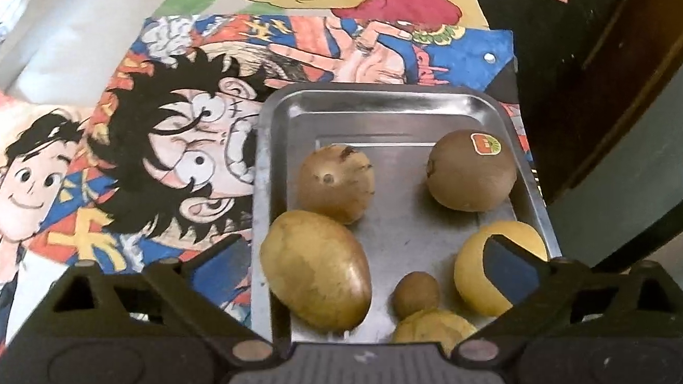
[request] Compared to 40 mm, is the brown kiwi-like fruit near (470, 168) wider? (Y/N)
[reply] Y
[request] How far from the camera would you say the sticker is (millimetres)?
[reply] 242
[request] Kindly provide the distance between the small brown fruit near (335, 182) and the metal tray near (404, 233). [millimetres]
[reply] 62
